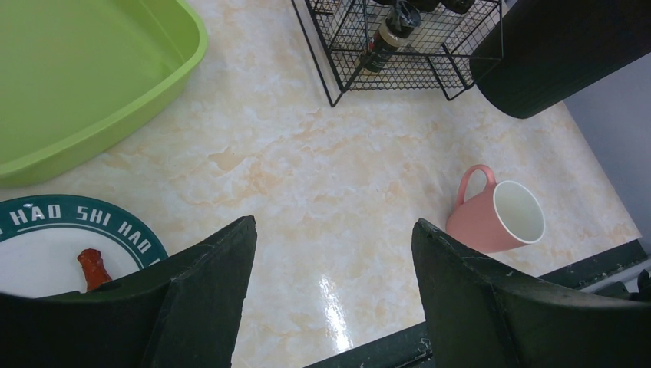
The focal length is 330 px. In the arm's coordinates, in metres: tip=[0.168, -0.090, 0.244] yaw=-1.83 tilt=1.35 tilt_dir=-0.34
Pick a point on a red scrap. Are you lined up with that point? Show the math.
Red scrap: at (92, 268)
Where the gripper would land, going straight down: (249, 297)
Offset right in the picture ≈ -0.142 m
Offset up in the picture ≈ 0.013 m
Picture right, in the arm's axes = (cos(yaw), sin(yaw)) = (cos(-1.83), sin(-1.83)) = (-0.256, -0.967)
Picture up, in the arm's axes = (-sin(yaw), cos(yaw)) = (0.967, -0.256)
Move = offset right × picture right + offset up × picture up = -0.142 × (-0.256, -0.967) + 0.013 × (0.967, -0.256) = (0.049, 0.134) m
Target = tip + move = (0.168, -0.090) + (0.049, 0.134) = (0.217, 0.044) m
Length of the move = √(0.049² + 0.134²) = 0.143 m
Lined up (within 0.02 m)? 0.143 ≥ 0.02, so no
